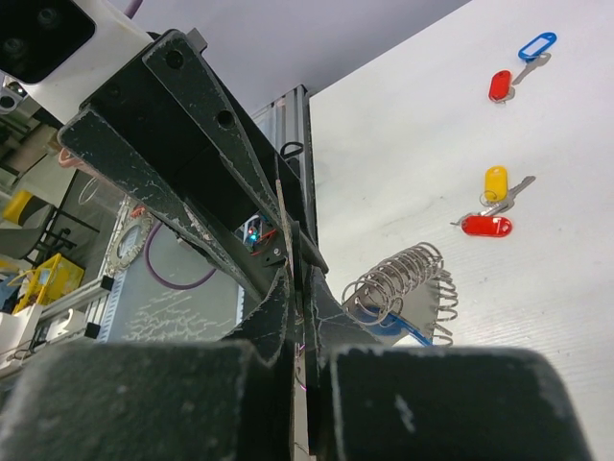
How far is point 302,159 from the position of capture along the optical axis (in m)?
0.622

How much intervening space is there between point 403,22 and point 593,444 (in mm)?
664

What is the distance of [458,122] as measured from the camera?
0.486 m

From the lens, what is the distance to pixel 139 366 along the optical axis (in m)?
0.033

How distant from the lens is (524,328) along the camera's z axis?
12.99 inches

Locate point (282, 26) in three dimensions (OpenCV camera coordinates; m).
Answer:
(-0.044, -0.372, 0.674)

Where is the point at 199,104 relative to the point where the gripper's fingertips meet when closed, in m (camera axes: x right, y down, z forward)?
(-0.045, -0.073, 0.014)

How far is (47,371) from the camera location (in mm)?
33

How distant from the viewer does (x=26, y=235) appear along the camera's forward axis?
9.252 ft

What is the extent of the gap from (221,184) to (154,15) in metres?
0.612

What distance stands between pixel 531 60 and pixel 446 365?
1.825 feet

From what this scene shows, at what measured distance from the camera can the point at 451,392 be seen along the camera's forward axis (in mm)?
32

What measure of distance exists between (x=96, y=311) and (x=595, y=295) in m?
0.845

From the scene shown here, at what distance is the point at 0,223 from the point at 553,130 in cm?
483.0

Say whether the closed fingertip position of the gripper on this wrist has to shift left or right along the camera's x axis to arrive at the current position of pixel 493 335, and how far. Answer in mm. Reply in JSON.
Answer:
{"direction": "right", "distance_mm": 173}

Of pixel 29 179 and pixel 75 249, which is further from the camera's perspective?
pixel 29 179

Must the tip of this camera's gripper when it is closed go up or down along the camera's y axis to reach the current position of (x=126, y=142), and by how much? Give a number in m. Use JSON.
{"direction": "up", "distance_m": 0.056}

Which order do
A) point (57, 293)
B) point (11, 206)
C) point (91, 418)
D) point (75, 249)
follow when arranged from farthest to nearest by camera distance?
point (11, 206) > point (75, 249) > point (57, 293) > point (91, 418)

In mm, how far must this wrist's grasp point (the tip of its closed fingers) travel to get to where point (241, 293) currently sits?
427

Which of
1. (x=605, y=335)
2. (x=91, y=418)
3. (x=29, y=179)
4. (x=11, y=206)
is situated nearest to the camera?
(x=91, y=418)

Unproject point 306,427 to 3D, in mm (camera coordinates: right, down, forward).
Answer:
(0, 35, 67)

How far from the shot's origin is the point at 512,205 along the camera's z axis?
0.390 meters

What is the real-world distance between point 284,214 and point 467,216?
1.035ft

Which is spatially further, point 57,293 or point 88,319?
point 57,293

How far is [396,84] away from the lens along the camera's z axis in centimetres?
59.5

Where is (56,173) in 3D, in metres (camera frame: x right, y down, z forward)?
(-3.020, -0.703, 4.468)

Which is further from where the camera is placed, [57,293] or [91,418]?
[57,293]
